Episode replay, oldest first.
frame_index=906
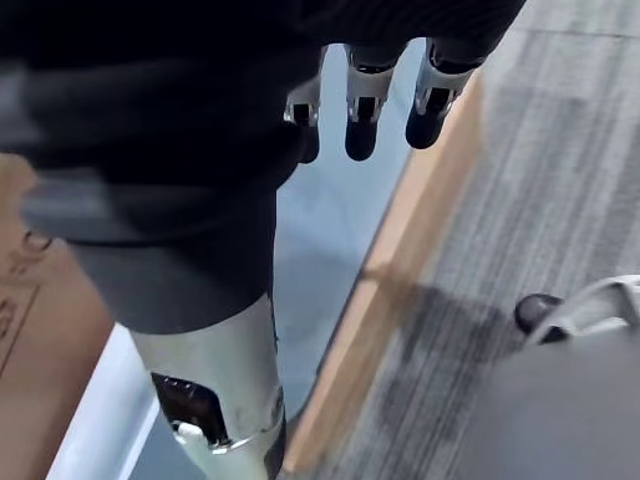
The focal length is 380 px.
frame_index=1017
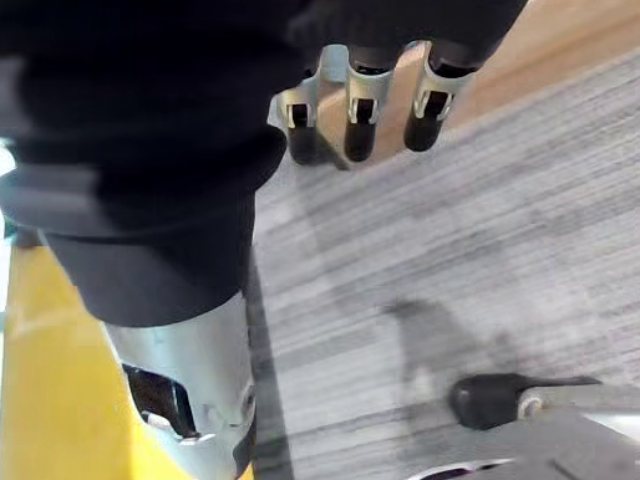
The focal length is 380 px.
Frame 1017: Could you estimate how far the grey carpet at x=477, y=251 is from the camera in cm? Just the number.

58.5

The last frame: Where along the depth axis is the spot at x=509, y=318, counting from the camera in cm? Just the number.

54.5

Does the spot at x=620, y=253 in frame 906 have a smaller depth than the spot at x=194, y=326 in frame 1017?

no

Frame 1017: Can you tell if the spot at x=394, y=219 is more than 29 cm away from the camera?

yes

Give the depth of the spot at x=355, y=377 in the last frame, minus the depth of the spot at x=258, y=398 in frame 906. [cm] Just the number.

54.2

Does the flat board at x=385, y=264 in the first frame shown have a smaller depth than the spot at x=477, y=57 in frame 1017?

no

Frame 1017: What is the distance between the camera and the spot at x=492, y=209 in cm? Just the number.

59.1

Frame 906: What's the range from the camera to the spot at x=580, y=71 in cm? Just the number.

56.9

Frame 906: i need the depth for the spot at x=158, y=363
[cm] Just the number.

6.5

